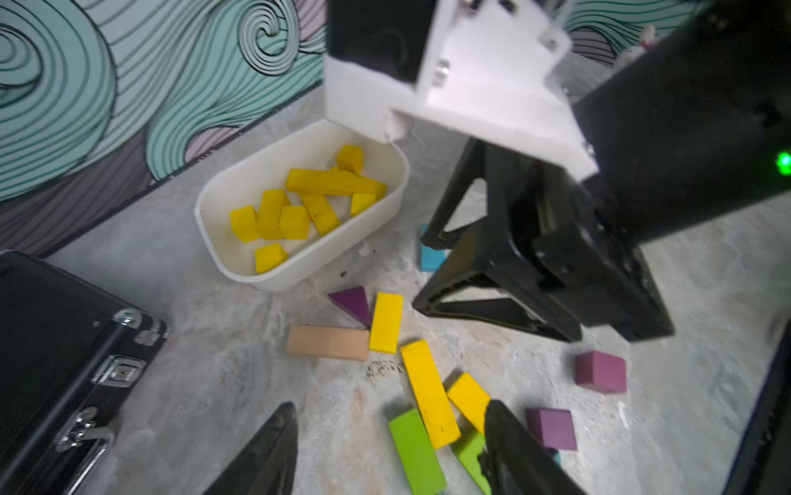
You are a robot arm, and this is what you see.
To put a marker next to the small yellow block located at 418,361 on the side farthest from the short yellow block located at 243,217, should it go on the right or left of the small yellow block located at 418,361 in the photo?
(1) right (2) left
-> 1
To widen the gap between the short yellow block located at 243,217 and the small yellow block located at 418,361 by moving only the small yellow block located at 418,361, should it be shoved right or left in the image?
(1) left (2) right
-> 2
